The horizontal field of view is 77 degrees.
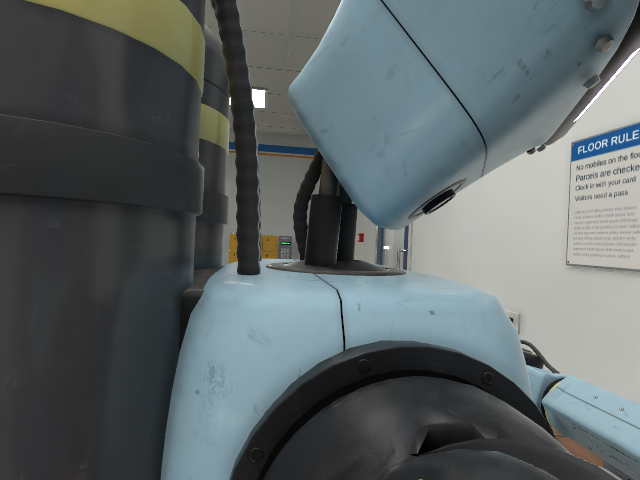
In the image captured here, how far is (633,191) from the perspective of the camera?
3.565 feet

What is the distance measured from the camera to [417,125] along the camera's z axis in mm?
219

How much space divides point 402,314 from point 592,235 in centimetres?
131.2

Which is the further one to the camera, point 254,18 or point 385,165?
point 254,18

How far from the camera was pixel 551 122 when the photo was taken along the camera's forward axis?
25.1 centimetres

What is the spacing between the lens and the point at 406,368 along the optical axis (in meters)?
0.139

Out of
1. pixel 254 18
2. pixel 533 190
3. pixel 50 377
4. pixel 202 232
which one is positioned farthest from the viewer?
pixel 254 18

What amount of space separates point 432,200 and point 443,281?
58 mm

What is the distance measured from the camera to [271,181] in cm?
575.2

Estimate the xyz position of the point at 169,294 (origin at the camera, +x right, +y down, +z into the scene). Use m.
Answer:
(-0.067, 0.024, 0.182)

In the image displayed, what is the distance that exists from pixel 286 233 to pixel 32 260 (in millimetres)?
5659

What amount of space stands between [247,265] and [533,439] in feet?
0.502

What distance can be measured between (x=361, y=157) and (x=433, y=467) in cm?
18.3

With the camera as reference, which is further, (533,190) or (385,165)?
(533,190)

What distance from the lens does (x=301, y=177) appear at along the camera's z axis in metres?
5.811

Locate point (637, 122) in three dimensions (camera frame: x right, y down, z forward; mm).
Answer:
(848, -314, 1084)

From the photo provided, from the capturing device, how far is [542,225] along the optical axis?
1.448m

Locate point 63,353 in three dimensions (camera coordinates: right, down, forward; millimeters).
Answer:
(-91, 40, 145)

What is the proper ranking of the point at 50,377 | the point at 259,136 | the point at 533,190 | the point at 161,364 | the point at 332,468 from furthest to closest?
the point at 259,136
the point at 533,190
the point at 161,364
the point at 50,377
the point at 332,468

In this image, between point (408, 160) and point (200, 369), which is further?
point (408, 160)

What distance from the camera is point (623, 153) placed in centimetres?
112.2

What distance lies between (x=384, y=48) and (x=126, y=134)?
0.143 meters

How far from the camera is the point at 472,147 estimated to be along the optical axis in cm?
21.4
